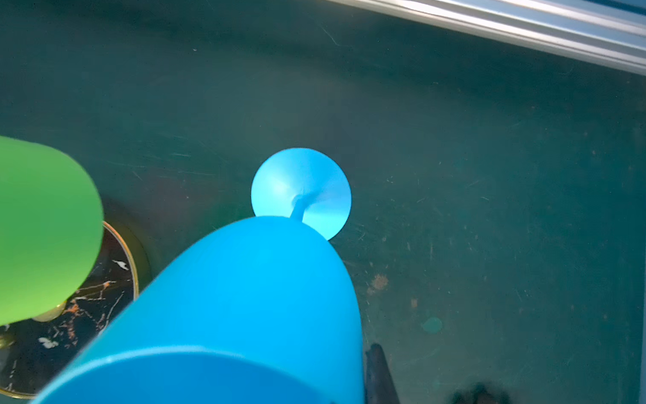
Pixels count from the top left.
[request] Which is nearer in depth, pixel (621, 169) or pixel (59, 289)? Tell me briefly.
[reply] Pixel (59, 289), I think.
[request] In three-dimensional space, how far apart are pixel (562, 98) and pixel (645, 375)? Tell me briefly.
[reply] Around 33 cm.
[request] How far from the camera would you say pixel (41, 331) is? Tell me briefly.
[reply] Maybe 29 cm.
[request] Tell me the distance from the camera to pixel (645, 375). Tell me briefly.
[reply] Roughly 30 cm from the viewpoint.
[request] Can you tell how far pixel (562, 98) is from the camera? Answer in a sentence.
[reply] I'd estimate 30 cm.
[request] How far apart, point to point, are pixel (41, 331) and pixel (422, 309)? Tell me briefly.
[reply] Around 35 cm, point to point.
[request] What's the distance to pixel (422, 309) from the camera position? Answer in a sentence.
[reply] The camera is 29 cm from pixel (422, 309).
